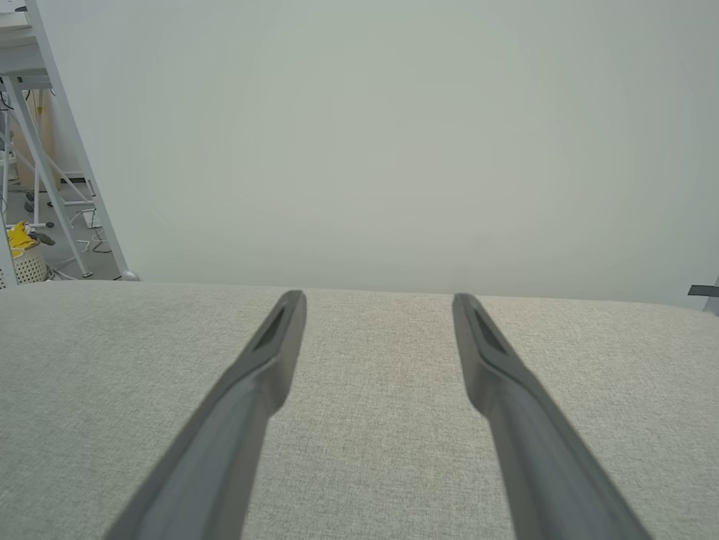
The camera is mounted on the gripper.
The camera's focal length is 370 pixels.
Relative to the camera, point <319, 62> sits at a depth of 561 millimeters.
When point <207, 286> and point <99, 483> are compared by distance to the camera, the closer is point <99, 483>.
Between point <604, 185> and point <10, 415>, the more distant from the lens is point <604, 185>.
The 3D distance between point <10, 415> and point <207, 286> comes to 259 millimeters.
